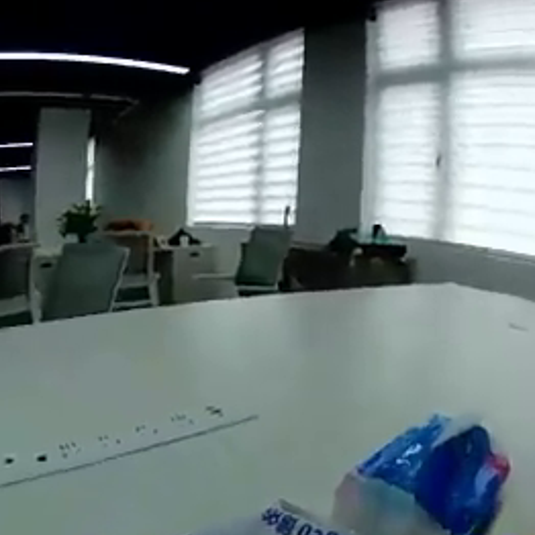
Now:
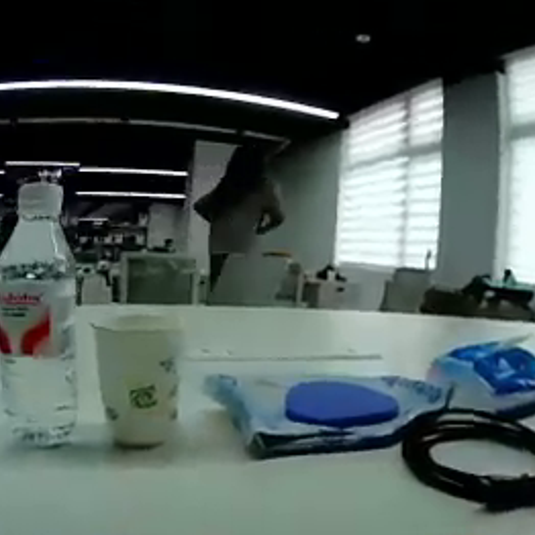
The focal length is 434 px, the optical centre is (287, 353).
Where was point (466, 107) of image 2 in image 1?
[329, 55]
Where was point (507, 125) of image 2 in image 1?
[375, 74]
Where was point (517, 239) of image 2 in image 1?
[386, 191]
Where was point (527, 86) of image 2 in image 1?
[400, 34]
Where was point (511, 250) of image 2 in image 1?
[379, 202]
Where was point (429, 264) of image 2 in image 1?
[288, 220]
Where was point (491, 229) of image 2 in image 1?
[356, 181]
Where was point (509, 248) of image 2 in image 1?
[377, 200]
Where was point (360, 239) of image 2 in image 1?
[214, 198]
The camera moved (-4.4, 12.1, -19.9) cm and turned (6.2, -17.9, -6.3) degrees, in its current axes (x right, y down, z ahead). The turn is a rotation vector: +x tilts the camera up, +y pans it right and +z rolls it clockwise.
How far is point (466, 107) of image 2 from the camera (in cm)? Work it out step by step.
Match in image 1: (329, 55)
Lens distortion: too large to triangulate
Depth ~ 294.1 cm
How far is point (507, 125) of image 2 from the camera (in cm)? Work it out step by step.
Match in image 1: (375, 74)
Lens distortion: too large to triangulate
Depth ~ 257.3 cm
